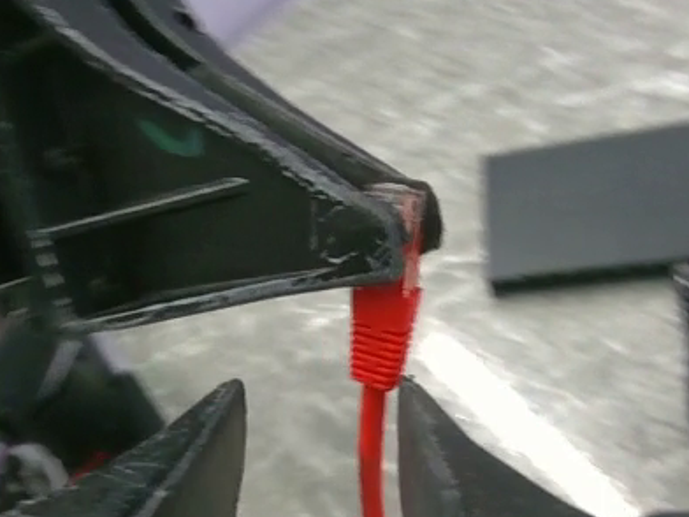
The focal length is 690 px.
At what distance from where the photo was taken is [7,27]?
15.1 centimetres

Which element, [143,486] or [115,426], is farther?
[115,426]

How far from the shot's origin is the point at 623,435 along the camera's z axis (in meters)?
0.371

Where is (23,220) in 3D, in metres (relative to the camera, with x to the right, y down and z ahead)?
(-0.071, -0.008, 0.153)

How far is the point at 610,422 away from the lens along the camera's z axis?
377 mm

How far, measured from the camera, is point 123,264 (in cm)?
16.4

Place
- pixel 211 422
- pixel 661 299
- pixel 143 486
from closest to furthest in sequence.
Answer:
pixel 143 486, pixel 211 422, pixel 661 299

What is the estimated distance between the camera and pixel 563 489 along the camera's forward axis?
0.366 metres

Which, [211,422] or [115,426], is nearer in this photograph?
[211,422]

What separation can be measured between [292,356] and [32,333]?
0.545 feet

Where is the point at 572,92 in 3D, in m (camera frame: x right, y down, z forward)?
(0.167, -0.121, 0.517)

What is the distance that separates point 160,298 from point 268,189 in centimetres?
3.9

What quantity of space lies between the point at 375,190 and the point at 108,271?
0.068 m

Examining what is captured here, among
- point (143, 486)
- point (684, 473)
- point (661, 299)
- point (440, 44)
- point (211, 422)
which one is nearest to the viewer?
point (143, 486)

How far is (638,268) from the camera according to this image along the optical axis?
15.81 inches

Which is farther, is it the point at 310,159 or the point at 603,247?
the point at 603,247

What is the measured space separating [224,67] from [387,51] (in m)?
0.477

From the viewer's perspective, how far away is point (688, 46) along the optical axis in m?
0.503

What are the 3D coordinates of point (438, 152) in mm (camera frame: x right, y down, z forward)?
(71, -79, 528)

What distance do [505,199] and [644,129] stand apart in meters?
0.097

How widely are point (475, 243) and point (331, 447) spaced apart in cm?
16.7

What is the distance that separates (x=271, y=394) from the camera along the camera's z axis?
46.2 cm

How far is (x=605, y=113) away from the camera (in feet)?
1.623
